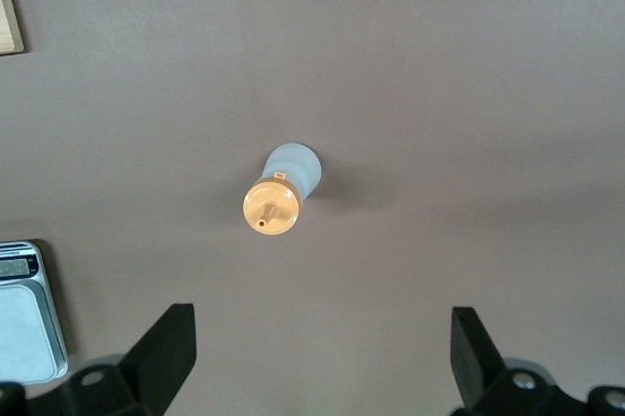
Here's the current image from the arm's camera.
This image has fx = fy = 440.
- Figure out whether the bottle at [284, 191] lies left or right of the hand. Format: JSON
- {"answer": "left"}
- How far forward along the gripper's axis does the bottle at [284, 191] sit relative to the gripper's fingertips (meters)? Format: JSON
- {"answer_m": 0.241}
